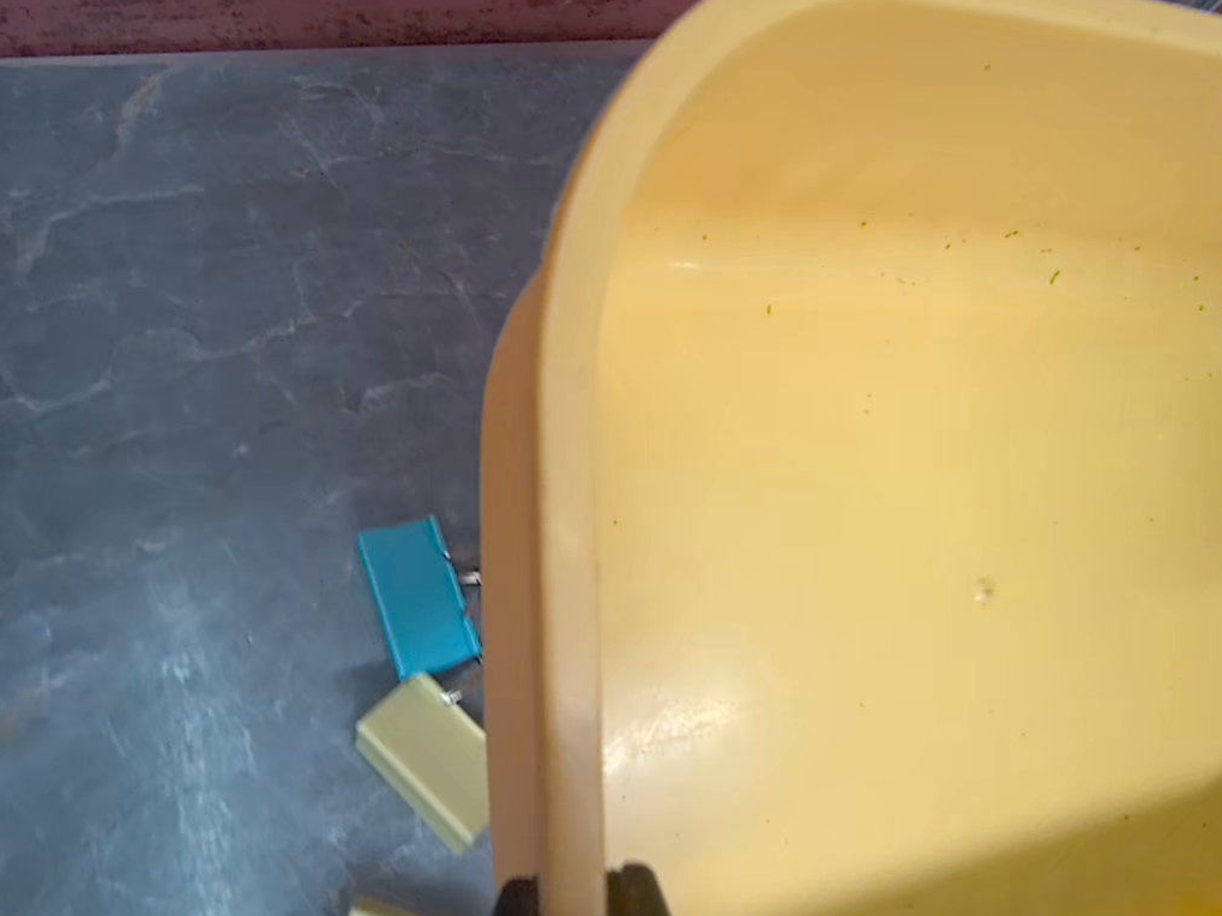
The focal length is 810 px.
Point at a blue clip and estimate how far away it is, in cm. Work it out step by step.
Pixel: (408, 561)
Edge pixels: (397, 526), (443, 671)
Span in the image = √((443 - 397)² + (671 - 526)²) = 152 px
True span ≈ 5.1 cm
Distance = focal length · true span / span in the image = 810 · 5.1 / 152 = 27.2 cm
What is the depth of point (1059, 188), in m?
0.16
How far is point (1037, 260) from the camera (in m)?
0.19
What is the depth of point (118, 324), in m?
0.31
